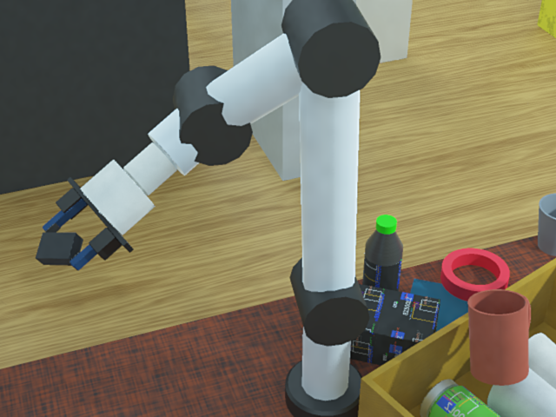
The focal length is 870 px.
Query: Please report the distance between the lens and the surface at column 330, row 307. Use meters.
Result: Approximately 1.05 m.
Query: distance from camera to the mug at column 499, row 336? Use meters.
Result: Approximately 1.08 m.
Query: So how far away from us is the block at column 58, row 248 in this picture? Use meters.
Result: Approximately 0.97 m.
